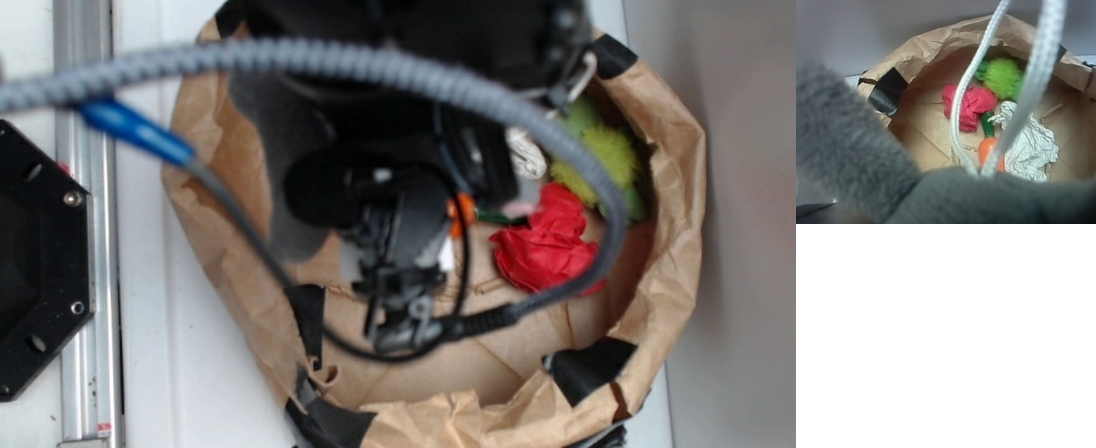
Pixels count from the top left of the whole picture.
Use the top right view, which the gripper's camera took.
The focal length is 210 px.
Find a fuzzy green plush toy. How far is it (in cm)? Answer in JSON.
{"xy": [1003, 76], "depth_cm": 23.8}
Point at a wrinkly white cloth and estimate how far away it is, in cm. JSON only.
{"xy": [1029, 145], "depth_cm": 24.2}
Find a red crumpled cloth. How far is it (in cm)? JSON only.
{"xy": [970, 106], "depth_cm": 23.0}
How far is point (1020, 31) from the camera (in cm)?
17.0
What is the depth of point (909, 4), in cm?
16.6
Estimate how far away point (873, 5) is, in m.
0.164
